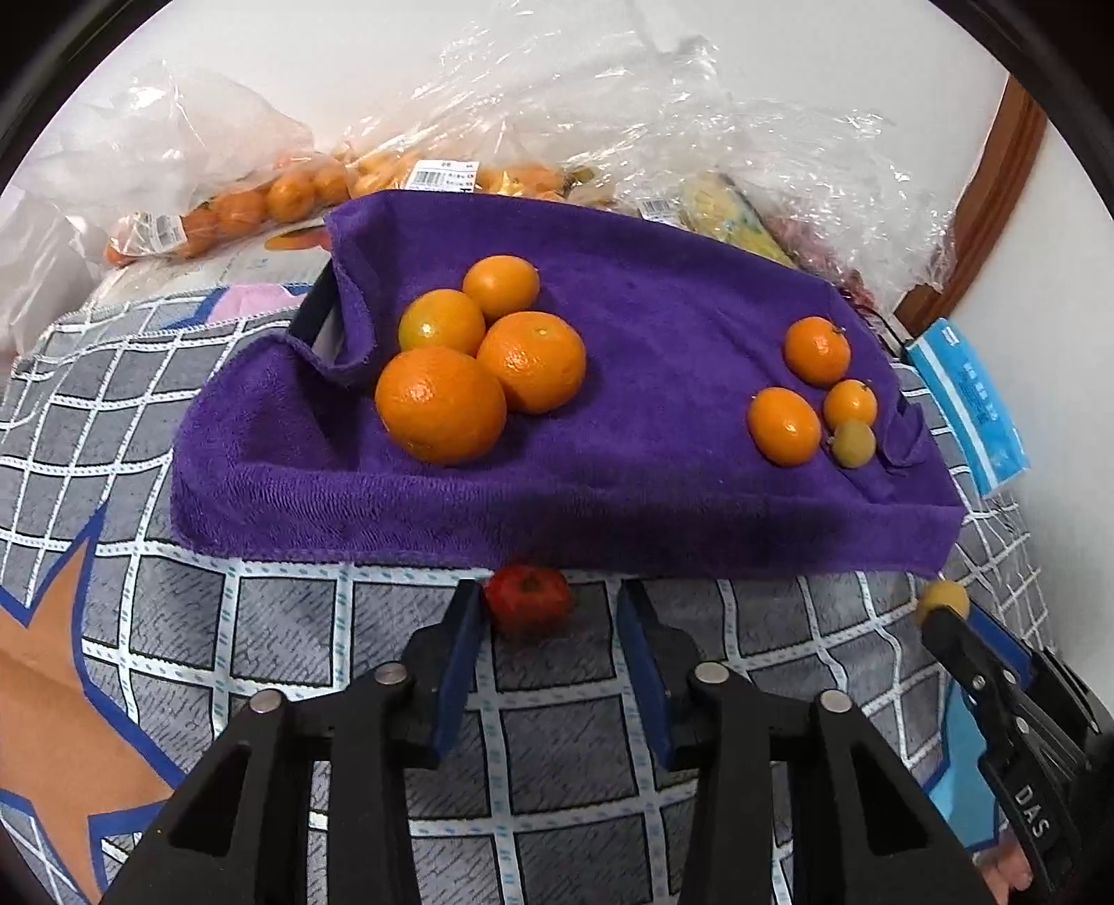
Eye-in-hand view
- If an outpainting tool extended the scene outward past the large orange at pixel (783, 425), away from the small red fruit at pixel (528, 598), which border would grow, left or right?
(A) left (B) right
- (B) right
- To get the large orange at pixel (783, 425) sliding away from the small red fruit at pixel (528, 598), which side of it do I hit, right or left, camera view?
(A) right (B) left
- (B) left
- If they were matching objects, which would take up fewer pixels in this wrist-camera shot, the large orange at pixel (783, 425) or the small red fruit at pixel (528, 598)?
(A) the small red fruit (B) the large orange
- (B) the large orange
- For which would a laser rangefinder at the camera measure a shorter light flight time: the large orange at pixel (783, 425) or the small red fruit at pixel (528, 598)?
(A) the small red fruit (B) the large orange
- (A) the small red fruit
